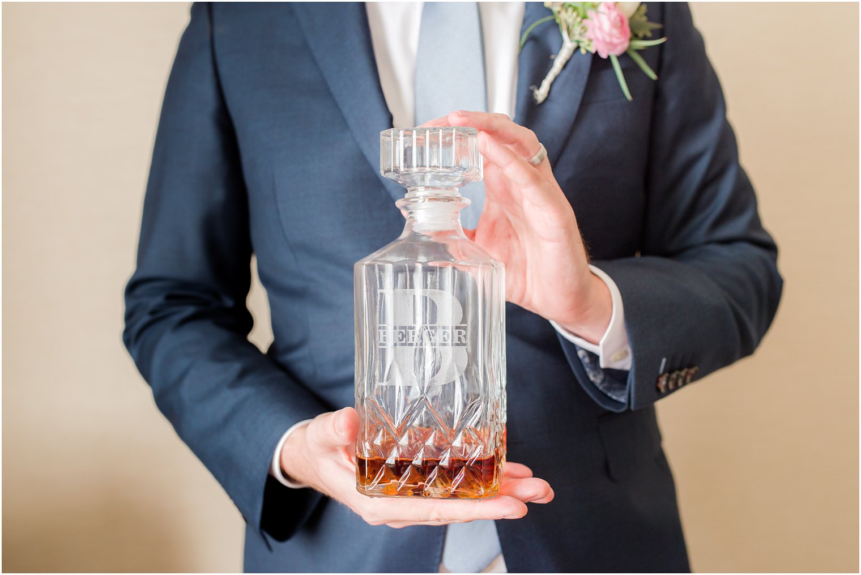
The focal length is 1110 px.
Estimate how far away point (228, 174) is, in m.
0.986
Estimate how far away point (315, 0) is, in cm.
93.4
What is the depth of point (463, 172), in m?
0.692
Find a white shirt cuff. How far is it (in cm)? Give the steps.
Position in the image: (613, 335)
Edges: (600, 269), (609, 369)
Span in the image = √((609 - 600)² + (369 - 269)²) = 100 px
Real span ≈ 7.6 cm
Distance = focal length · real span / span in the image = 1110 · 7.6 / 100 = 84.4 cm
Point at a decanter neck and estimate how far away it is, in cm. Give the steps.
Position in the image: (432, 210)
Edges: (400, 210), (468, 204)
Span in the image = √((468 - 400)² + (210 - 204)²) = 68 px
Real span ≈ 4.3 cm
Distance = focal length · real span / span in the image = 1110 · 4.3 / 68 = 70.2 cm
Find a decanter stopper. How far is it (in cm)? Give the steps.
Position in the image: (430, 157)
Edges: (380, 155), (480, 158)
Span in the image = √((480 - 380)² + (158 - 155)²) = 100 px
Real span ≈ 6.2 cm
Distance = focal length · real span / span in the image = 1110 · 6.2 / 100 = 68.8 cm
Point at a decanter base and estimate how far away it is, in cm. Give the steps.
Position in the image: (430, 478)
Edges: (356, 476), (500, 478)
Span in the image = √((500 - 356)² + (478 - 476)²) = 144 px
Real span ≈ 9.0 cm
Distance = focal length · real span / span in the image = 1110 · 9.0 / 144 = 69.4 cm
